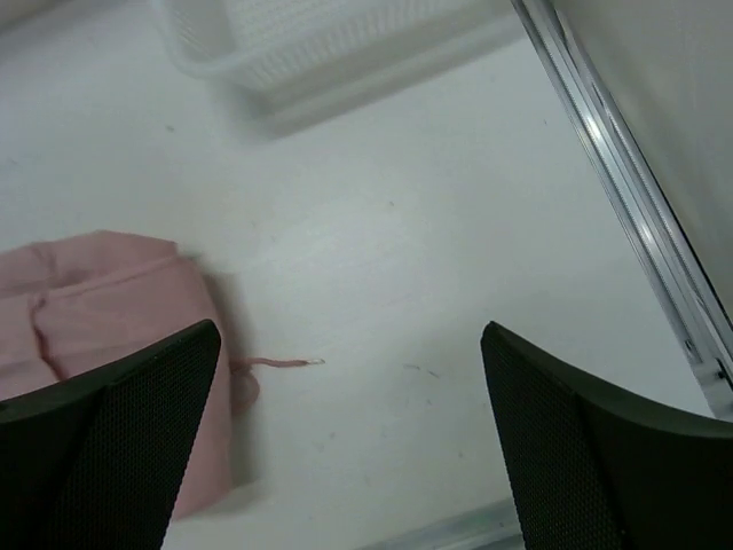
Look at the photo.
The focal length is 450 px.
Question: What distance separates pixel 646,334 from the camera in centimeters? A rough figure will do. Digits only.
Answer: 40

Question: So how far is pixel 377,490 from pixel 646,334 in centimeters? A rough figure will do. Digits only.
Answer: 29

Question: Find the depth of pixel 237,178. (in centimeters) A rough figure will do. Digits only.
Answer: 48

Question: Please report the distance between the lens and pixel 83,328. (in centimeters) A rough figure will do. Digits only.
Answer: 42

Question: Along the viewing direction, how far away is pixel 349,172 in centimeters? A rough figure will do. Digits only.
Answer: 46

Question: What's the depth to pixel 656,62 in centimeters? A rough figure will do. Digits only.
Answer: 37

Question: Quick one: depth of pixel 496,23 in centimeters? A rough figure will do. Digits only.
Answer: 46

